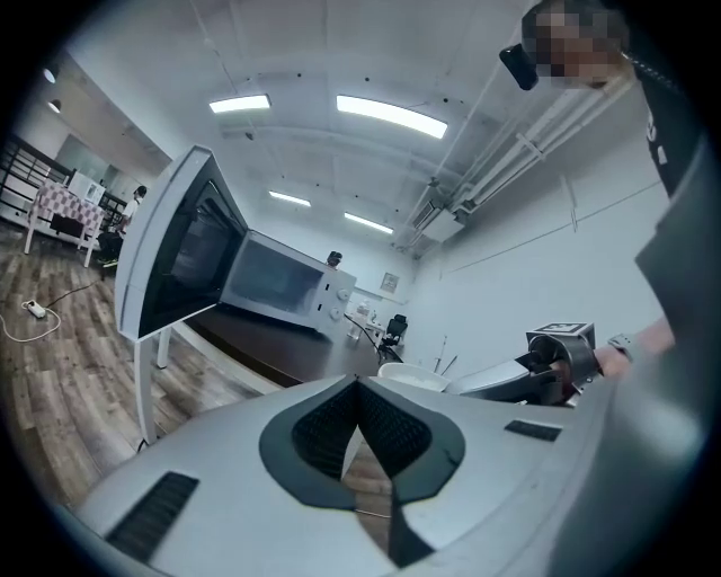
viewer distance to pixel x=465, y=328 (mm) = 2052
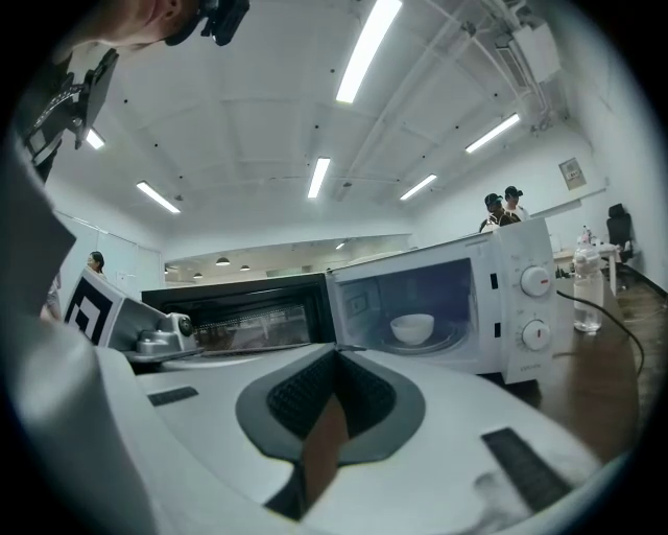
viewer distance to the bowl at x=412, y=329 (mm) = 288
